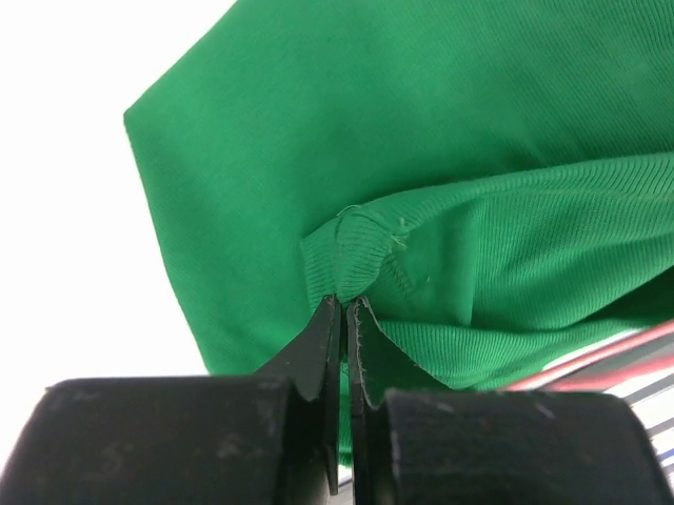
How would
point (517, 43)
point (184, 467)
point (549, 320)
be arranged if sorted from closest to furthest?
point (184, 467) → point (517, 43) → point (549, 320)

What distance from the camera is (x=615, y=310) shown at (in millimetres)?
177

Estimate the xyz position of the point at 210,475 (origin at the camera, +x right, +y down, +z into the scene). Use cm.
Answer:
(-1.0, 1.6, 2.9)

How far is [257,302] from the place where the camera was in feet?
0.544

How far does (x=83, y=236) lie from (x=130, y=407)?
0.165m

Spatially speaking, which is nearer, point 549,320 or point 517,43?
point 517,43

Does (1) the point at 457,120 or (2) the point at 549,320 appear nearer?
(1) the point at 457,120

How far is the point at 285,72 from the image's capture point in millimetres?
142

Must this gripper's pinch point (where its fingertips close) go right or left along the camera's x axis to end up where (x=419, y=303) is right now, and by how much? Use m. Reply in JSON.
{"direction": "right", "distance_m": 0.030}

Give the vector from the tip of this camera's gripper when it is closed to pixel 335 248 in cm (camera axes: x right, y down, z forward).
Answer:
(-0.4, -2.1, 0.5)

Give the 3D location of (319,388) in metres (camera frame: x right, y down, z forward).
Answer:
(-0.004, 0.023, 0.069)

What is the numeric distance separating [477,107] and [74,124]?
0.152 meters

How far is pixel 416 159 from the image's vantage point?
15.2 cm

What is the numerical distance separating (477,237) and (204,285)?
0.355 feet

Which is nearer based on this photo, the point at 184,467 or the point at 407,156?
the point at 184,467

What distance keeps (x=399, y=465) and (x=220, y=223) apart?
140 millimetres

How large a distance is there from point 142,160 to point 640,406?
0.949ft

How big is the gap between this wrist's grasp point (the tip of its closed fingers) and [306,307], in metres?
0.022

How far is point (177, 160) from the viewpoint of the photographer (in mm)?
151

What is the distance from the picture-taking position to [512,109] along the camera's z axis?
14.8 cm

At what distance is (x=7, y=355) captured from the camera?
0.587ft

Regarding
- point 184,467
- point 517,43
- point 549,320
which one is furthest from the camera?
point 549,320

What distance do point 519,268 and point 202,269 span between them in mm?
126

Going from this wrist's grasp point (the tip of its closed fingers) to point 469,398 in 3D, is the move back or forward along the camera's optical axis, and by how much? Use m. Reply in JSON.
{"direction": "back", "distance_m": 0.117}

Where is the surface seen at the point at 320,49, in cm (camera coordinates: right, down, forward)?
(-0.7, -7.0, 14.1)

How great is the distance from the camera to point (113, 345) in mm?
184

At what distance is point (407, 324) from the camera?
0.520 feet
